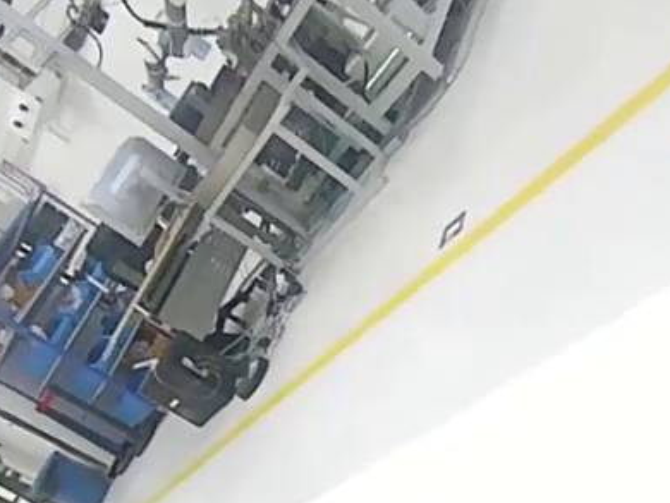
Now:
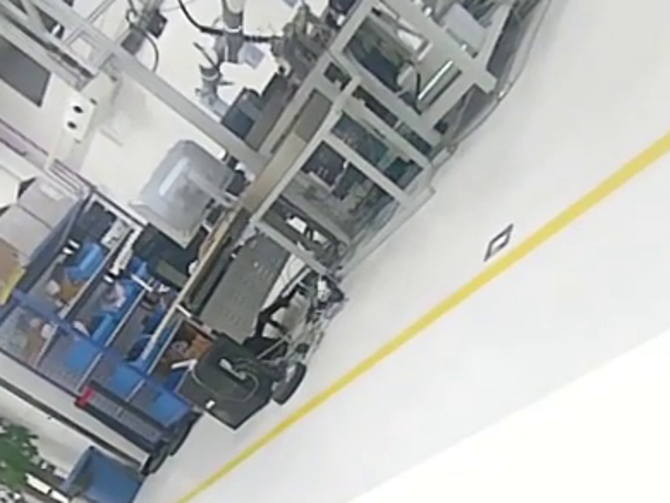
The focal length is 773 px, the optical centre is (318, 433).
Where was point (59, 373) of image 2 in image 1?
[18, 378]
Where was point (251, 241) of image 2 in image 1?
[207, 236]
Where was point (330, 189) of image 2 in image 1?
[284, 181]
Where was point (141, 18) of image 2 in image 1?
[82, 13]
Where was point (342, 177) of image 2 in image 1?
[295, 169]
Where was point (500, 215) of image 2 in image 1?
[453, 202]
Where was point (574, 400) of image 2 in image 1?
[520, 396]
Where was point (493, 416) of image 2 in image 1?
[455, 403]
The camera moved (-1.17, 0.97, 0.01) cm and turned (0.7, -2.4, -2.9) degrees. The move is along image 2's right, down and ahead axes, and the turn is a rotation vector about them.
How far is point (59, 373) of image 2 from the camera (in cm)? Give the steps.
In image 1: (18, 378)
Lens distortion: small
Corrected for the turn = (18, 378) rotated by (-0.7, 2.4, 2.9) degrees = (58, 374)
Shift in x = 58 - 59 = -1 px, too small to triangulate
Depth ≈ 563.0 cm
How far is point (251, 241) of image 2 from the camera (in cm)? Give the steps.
In image 1: (207, 236)
Lens distortion: small
Corrected for the turn = (207, 236) rotated by (-0.7, 2.4, 2.9) degrees = (250, 242)
Shift in x = 250 - 251 = -1 px, too small to triangulate
Depth ≈ 448.2 cm
